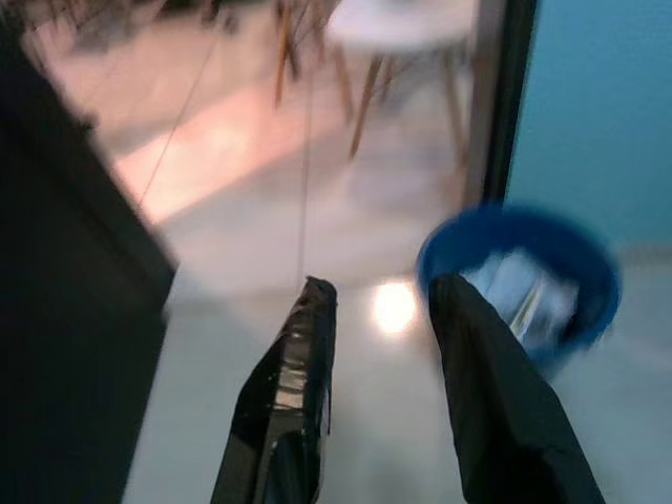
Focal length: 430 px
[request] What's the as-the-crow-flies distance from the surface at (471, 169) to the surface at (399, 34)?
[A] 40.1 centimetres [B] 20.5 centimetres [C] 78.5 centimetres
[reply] A
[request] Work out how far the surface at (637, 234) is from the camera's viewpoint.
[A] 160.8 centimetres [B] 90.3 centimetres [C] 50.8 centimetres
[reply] B
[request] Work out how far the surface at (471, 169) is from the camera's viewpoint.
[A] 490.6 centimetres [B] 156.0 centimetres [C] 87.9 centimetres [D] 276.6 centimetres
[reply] C
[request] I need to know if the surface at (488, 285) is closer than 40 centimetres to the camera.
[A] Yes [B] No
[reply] B
